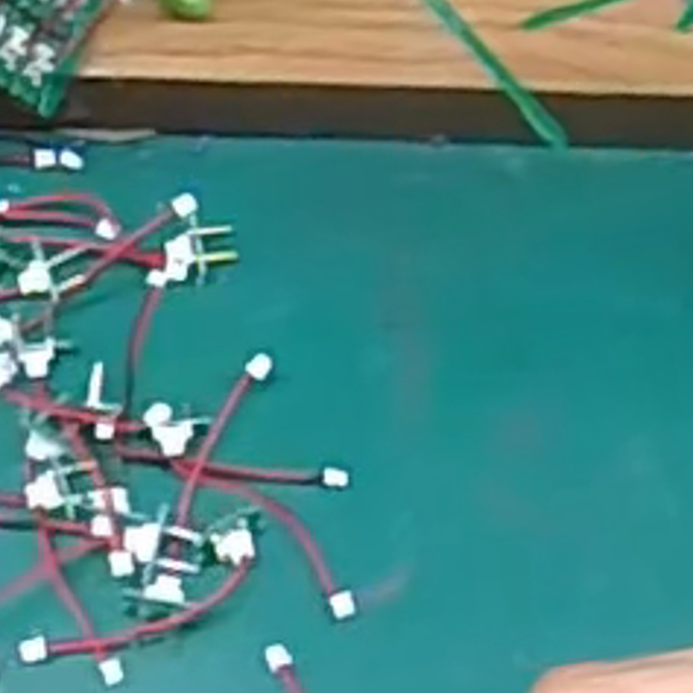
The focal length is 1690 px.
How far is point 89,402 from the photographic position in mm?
369

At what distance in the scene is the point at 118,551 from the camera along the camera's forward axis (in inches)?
14.03

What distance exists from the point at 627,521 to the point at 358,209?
94 mm

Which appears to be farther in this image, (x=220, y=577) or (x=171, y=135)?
(x=171, y=135)

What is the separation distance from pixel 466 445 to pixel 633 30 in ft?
0.348

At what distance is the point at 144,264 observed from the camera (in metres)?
0.387

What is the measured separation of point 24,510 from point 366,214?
0.103 meters

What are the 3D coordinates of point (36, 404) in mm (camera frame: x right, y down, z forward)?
(-67, 12, 369)

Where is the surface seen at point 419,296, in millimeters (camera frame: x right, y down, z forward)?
(17, -12, 391)

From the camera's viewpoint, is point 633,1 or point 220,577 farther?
point 633,1

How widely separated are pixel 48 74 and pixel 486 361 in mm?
118

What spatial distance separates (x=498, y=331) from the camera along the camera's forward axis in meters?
0.389

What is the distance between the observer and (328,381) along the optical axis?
380mm

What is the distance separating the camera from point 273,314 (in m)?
0.385

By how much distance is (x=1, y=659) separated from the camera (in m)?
0.352

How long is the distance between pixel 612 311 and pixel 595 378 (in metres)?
0.017

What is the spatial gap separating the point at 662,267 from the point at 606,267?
1.4cm

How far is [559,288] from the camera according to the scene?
39.4 centimetres

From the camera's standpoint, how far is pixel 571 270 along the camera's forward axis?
39.6cm

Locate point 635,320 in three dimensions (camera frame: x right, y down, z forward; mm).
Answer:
(67, -6, 394)
